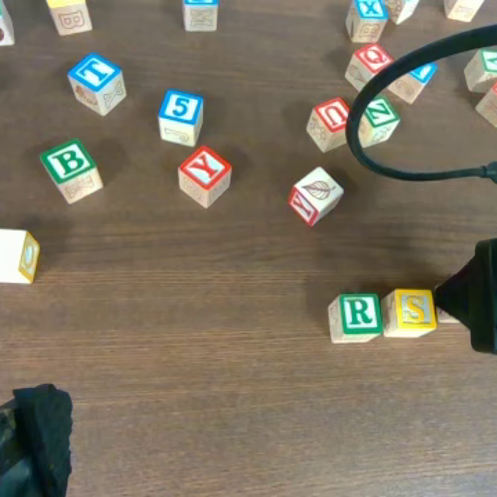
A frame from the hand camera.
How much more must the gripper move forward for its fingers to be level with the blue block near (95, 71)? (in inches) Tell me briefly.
About 12.4 inches, forward only.
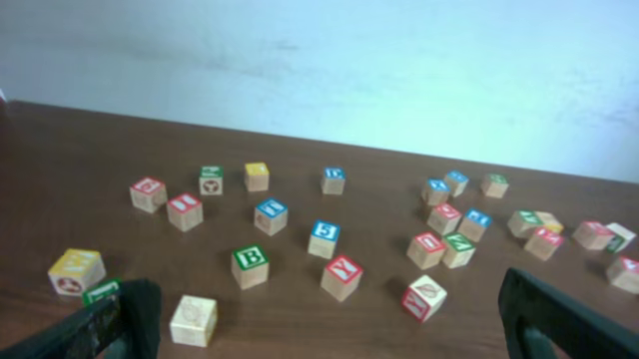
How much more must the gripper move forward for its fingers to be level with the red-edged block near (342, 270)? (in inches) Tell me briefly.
About 7.7 inches, forward only.
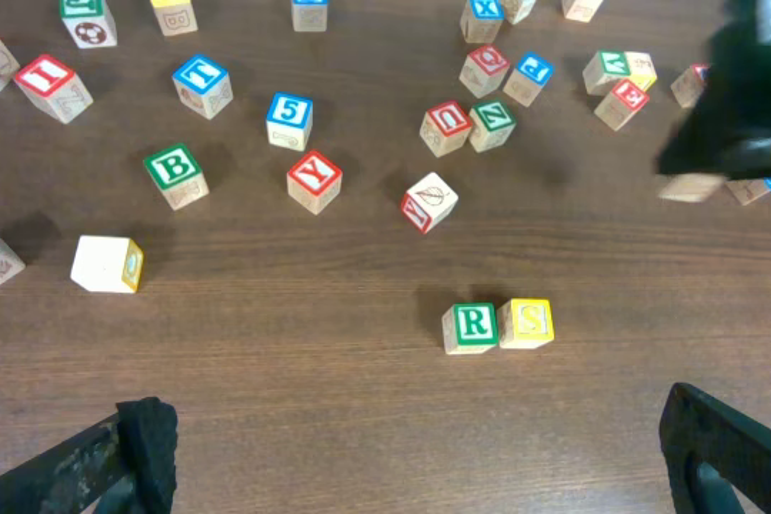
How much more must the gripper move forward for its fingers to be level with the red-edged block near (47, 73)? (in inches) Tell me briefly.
About 11.4 inches, forward only.
